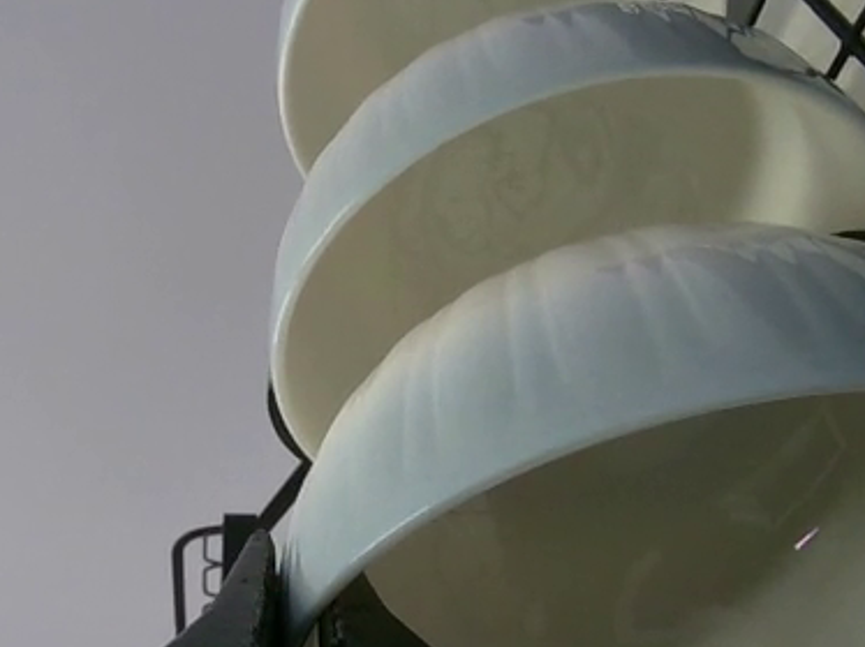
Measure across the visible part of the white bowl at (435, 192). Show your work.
Physical size ~ 9.4 cm
Edge pixels: (276, 288), (813, 74)
Size in pixels = sqrt((813 - 276)**2 + (288 - 74)**2) = 578 px
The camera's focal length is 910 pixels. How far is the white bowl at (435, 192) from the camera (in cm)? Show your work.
Distance from the camera = focal length * physical size / size in pixels = 910 * 9.4 / 578 = 14.8 cm
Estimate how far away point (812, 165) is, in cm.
15.4
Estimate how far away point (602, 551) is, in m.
0.172
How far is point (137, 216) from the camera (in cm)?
52.2
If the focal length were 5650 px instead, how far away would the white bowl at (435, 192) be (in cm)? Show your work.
Distance from the camera = focal length * physical size / size in pixels = 5650 * 9.4 / 578 = 91.9 cm
